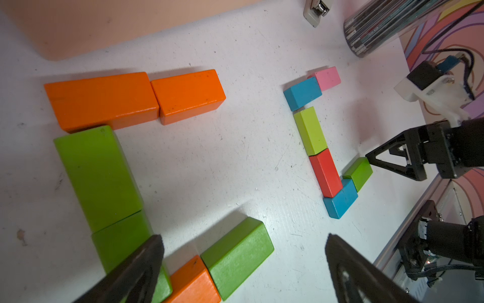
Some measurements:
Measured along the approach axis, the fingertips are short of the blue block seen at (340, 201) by 11.9 cm.
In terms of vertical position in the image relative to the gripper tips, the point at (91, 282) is further down.
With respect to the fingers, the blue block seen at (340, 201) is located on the right.
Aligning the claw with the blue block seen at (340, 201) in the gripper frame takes 13.9 cm right and 8.1 cm down.
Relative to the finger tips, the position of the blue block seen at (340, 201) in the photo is higher.
